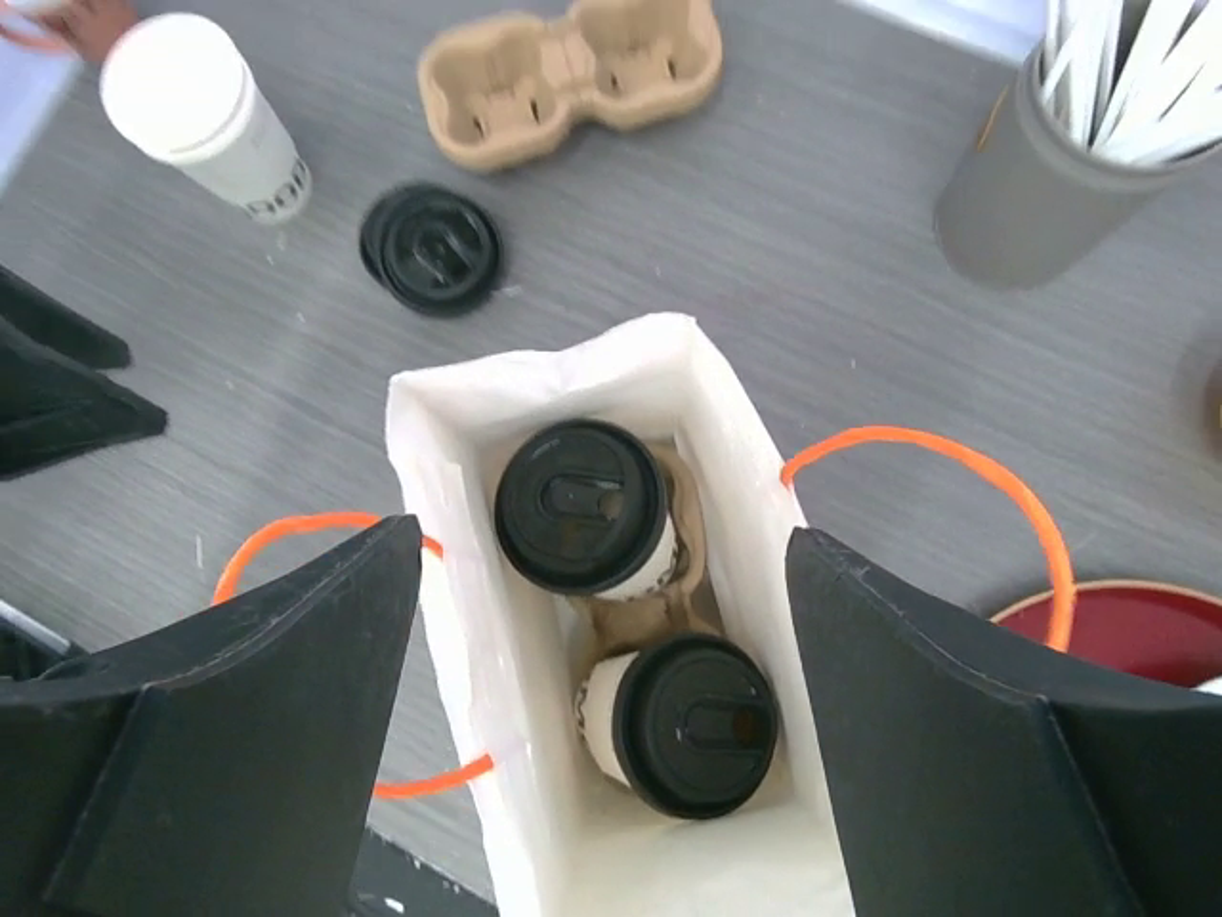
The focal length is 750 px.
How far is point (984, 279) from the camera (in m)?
0.524
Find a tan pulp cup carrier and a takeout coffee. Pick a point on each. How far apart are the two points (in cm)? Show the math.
Tan pulp cup carrier: pixel (510, 81), depth ≈ 55.9 cm
Takeout coffee: pixel (583, 516), depth ≈ 36.0 cm
Offset in the image plane ≈ 31.7 cm
Depth offset = 55.9 − 36.0 = 19.9 cm
Distance = √(offset in the image plane² + depth offset²) = √(31.7² + 19.9²) = 37.4 cm
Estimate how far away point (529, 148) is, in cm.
52.4
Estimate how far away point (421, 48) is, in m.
0.600
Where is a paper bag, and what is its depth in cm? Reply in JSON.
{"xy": [489, 654], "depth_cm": 28.4}
